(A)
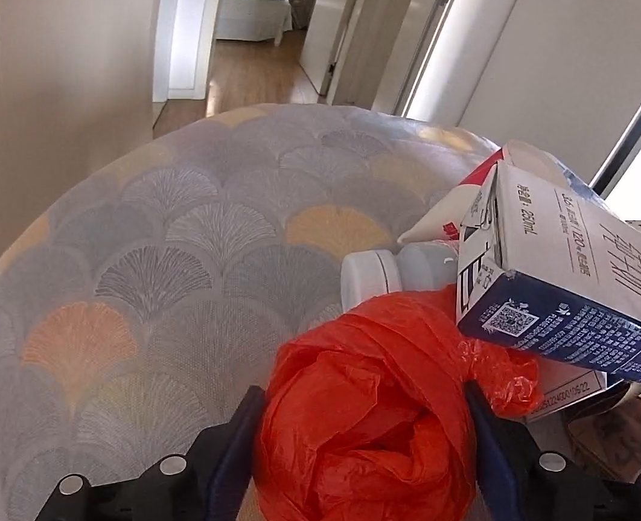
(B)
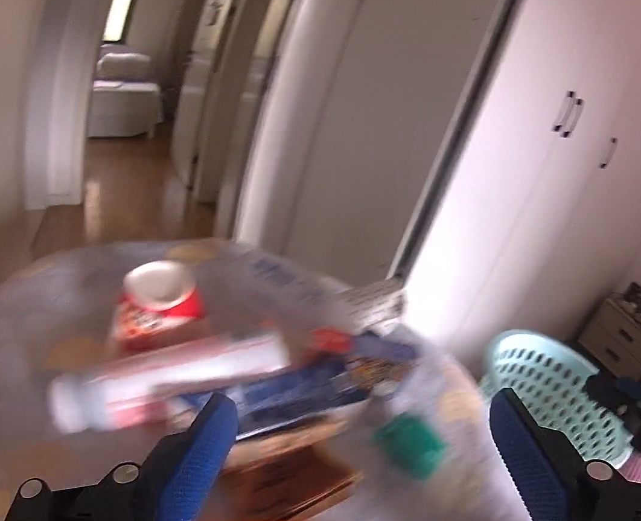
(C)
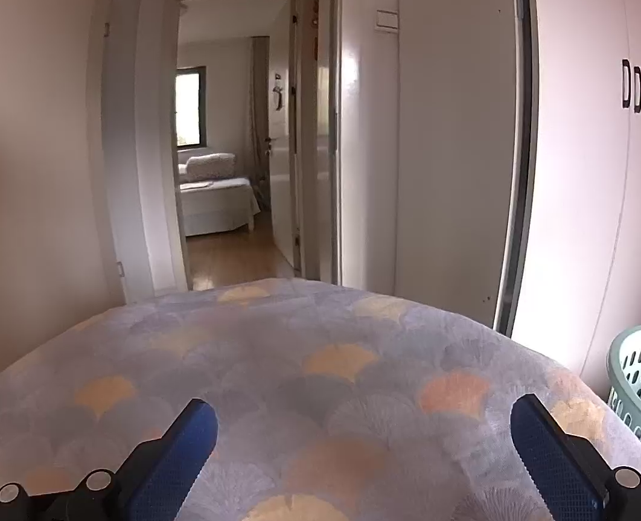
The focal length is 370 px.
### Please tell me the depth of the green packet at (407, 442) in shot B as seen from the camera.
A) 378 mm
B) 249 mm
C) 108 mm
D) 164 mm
B

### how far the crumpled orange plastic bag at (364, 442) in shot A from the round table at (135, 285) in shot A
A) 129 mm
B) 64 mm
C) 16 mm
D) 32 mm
A

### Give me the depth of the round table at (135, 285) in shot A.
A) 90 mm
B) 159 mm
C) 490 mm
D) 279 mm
B

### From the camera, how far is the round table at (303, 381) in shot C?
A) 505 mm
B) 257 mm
B

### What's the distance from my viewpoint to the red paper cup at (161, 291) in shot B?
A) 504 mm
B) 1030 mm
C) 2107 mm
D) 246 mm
D

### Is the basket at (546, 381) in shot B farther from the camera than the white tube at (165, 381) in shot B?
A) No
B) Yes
B

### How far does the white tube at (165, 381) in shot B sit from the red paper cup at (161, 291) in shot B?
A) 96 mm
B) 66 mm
B

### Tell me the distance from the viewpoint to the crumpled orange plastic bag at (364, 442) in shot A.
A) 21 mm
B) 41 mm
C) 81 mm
C

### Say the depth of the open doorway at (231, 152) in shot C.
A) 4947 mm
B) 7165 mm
A

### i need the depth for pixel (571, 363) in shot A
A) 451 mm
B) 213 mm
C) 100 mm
C

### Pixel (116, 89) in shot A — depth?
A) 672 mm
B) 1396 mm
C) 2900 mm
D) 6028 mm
A

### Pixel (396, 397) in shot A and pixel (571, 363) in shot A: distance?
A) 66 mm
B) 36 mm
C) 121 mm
A

